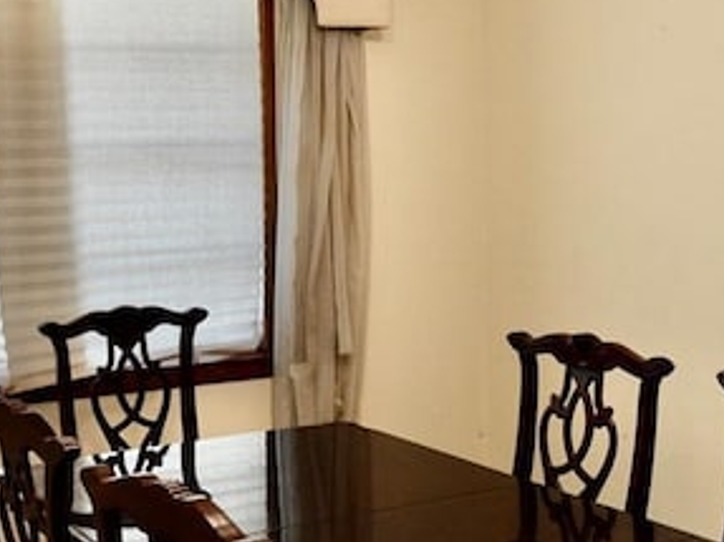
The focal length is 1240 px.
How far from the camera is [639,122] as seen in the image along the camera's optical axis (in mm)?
3910

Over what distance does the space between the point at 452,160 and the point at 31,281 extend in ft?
5.21

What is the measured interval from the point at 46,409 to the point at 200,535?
7.82 ft

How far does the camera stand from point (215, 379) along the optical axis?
155 inches

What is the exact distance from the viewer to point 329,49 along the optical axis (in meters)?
4.01

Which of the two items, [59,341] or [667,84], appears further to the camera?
[667,84]

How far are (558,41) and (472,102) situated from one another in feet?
1.37

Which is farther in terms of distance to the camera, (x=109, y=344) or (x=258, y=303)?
(x=258, y=303)

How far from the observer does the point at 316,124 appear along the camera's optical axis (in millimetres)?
3997

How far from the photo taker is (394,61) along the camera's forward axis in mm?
4234

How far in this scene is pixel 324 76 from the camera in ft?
13.2

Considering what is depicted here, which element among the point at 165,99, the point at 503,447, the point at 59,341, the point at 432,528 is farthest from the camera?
the point at 503,447

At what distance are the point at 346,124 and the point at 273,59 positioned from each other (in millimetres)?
322

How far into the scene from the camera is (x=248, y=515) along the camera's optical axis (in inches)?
96.4

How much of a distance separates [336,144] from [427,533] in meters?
1.92

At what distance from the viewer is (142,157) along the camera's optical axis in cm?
378

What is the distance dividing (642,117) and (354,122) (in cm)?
90

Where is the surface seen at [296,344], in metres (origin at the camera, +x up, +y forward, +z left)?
(-0.23, 4.01, 0.21)

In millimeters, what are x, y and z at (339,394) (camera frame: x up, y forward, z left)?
(-405, 4120, 78)

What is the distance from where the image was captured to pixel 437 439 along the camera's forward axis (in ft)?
14.6

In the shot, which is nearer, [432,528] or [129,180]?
[432,528]

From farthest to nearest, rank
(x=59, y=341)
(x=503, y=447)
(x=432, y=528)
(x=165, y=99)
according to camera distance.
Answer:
1. (x=503, y=447)
2. (x=165, y=99)
3. (x=59, y=341)
4. (x=432, y=528)

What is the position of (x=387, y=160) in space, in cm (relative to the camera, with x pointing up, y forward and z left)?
(38, 426, -8)
